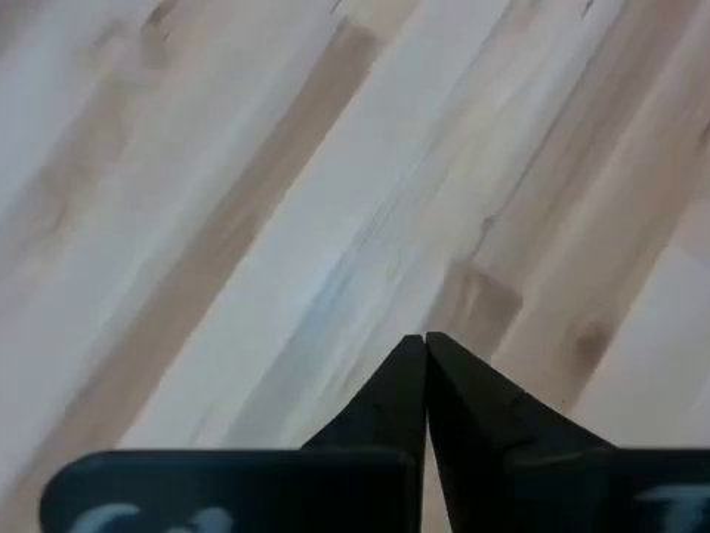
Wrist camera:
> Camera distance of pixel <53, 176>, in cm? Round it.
27
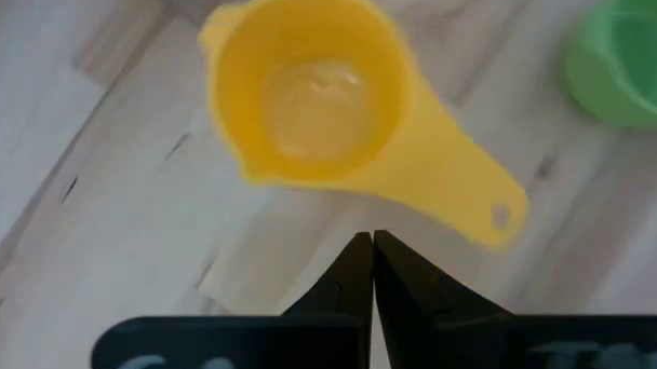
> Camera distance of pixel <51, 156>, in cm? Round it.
18
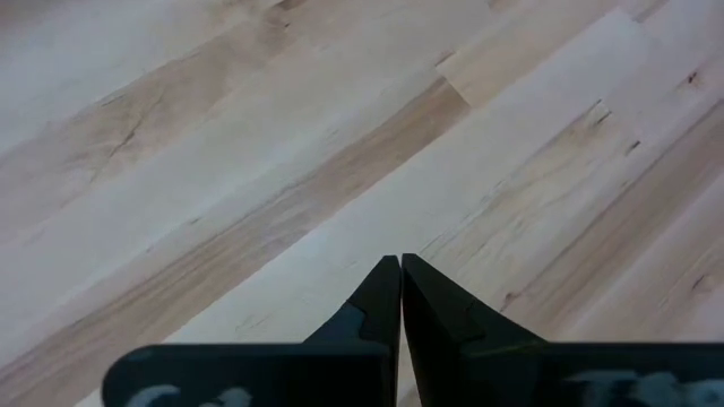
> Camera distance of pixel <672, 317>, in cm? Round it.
21
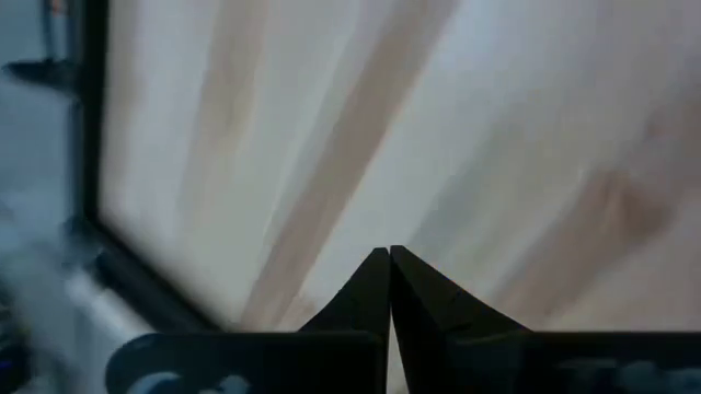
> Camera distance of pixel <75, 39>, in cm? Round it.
26
